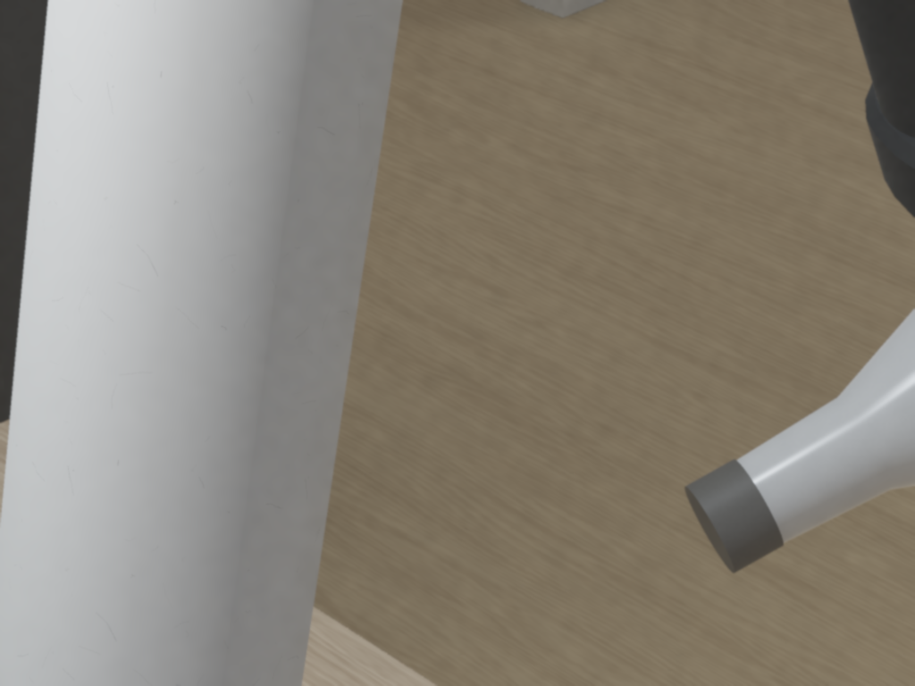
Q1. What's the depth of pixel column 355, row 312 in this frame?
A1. About 600 millimetres from the camera.

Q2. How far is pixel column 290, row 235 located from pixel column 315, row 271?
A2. Best guess: 13 millimetres.

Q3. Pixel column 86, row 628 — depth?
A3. Pixel column 86, row 628 sits about 599 millimetres away.

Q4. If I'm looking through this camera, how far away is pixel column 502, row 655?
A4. That's 2556 millimetres.

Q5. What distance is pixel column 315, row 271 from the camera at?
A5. Roughly 576 millimetres.

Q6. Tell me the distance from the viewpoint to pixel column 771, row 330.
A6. 3080 millimetres from the camera.

